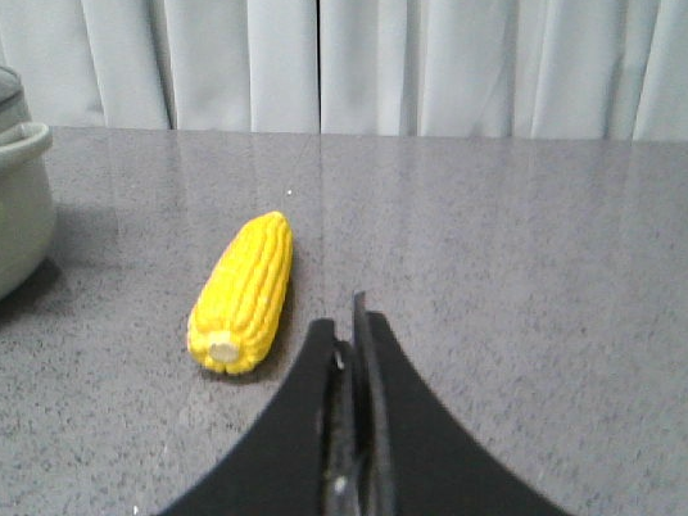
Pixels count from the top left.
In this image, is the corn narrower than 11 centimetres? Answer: Yes
